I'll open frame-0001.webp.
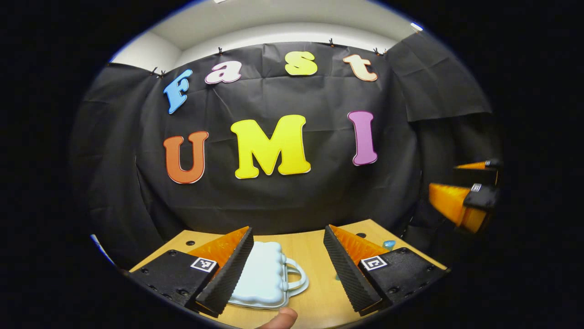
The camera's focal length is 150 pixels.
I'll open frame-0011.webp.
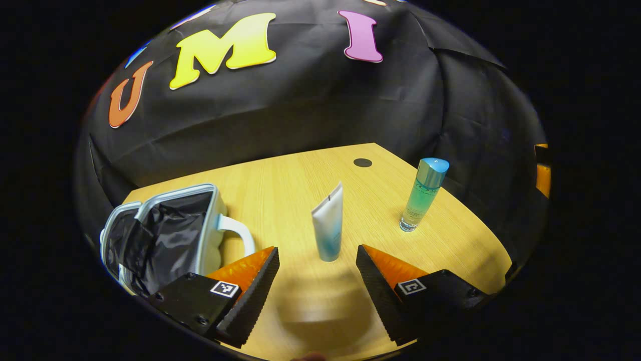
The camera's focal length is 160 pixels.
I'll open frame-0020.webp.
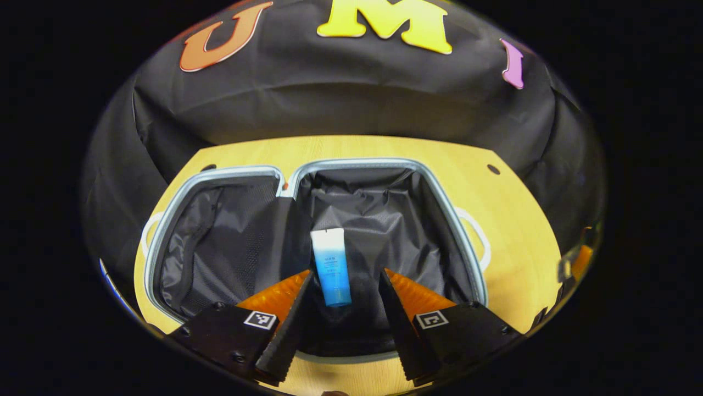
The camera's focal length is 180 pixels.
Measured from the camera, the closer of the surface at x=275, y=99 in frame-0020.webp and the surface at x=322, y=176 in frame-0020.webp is the surface at x=322, y=176 in frame-0020.webp.
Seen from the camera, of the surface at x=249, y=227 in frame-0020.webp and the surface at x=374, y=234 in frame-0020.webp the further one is the surface at x=374, y=234 in frame-0020.webp.
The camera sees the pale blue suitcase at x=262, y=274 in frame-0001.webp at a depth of 22.4 centimetres.
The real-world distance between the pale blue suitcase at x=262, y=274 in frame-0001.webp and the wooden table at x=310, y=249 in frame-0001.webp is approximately 31.9 centimetres.
